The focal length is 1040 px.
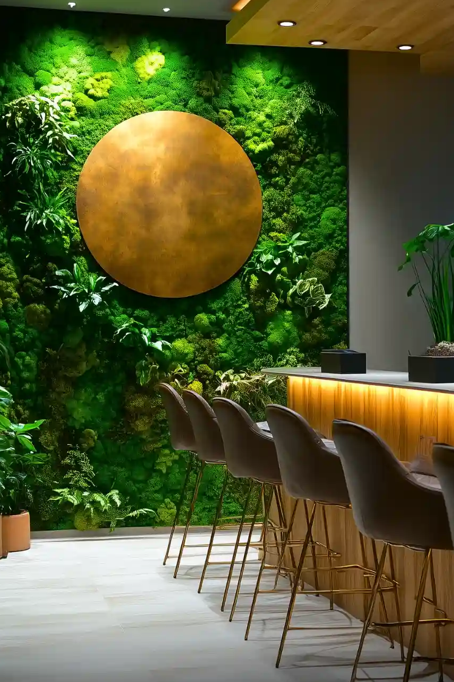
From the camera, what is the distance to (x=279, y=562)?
4552 millimetres

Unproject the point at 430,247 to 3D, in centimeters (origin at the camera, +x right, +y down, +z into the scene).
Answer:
(144, -66, 734)

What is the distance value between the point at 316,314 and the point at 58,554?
2.37m

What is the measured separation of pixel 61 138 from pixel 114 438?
1977 millimetres

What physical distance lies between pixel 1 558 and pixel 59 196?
7.52 ft

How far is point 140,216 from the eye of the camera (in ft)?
22.7

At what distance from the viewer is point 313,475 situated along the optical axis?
12.8 ft

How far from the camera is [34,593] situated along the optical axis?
529 centimetres

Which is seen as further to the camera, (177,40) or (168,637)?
(177,40)

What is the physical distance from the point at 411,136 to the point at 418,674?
443 cm

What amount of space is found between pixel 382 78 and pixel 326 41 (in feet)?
2.56

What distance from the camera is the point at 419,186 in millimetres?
7370

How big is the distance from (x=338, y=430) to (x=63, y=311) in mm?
3810

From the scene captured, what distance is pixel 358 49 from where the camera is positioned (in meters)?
6.95

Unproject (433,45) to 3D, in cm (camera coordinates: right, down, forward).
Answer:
(134, -191, 671)

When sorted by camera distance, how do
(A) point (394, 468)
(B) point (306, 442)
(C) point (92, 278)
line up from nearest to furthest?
(A) point (394, 468), (B) point (306, 442), (C) point (92, 278)

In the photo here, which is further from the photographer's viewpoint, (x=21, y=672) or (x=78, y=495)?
(x=78, y=495)

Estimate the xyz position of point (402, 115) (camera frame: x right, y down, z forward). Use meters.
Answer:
(1.24, -1.59, 7.34)

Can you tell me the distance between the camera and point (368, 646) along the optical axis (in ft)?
14.0

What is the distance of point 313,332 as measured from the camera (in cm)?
719

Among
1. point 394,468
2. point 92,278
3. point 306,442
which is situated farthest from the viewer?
point 92,278

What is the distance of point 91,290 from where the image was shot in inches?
265
